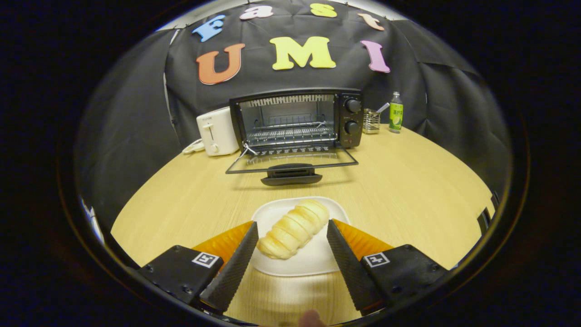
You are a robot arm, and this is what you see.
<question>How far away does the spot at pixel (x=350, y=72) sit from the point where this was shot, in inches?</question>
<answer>23.4</answer>
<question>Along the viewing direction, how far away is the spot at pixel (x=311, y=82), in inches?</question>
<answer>24.7</answer>
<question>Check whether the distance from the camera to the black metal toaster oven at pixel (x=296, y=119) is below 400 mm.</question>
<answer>No</answer>
